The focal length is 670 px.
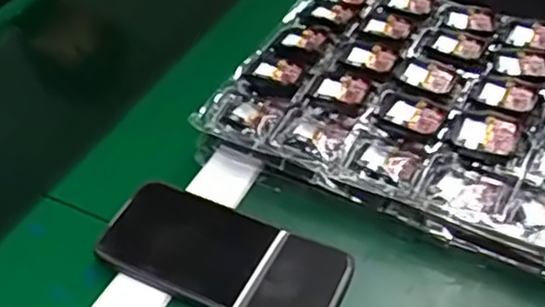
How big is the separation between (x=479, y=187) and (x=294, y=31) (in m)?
0.218

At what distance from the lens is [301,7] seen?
620mm

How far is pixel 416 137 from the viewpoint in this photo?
1.592ft

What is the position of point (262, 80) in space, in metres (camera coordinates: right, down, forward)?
(-0.009, -0.058, 0.530)

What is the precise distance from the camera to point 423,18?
0.598 metres

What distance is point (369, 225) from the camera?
18.76 inches

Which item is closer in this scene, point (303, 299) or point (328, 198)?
point (303, 299)

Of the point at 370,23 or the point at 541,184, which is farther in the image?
the point at 370,23

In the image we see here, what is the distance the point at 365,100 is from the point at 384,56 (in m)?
0.056

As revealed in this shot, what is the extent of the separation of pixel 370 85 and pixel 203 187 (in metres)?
0.154

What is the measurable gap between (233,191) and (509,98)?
216 millimetres

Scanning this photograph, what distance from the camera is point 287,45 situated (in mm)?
568

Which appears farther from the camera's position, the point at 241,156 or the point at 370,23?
the point at 370,23

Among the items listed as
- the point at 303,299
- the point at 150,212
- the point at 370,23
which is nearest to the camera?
the point at 303,299

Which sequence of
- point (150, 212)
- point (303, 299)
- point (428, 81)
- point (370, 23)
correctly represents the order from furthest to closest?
point (370, 23)
point (428, 81)
point (150, 212)
point (303, 299)

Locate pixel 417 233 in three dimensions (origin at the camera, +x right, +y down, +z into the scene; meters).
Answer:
(0.097, 0.054, 0.465)

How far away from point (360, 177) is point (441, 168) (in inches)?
2.26

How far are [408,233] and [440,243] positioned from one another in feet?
0.072

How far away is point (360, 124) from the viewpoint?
0.494 meters

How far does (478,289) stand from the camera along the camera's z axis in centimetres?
44.2

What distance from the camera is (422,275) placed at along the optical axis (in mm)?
444

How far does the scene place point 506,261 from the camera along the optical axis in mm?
439

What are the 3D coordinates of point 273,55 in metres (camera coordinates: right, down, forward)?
(0.000, -0.081, 0.558)
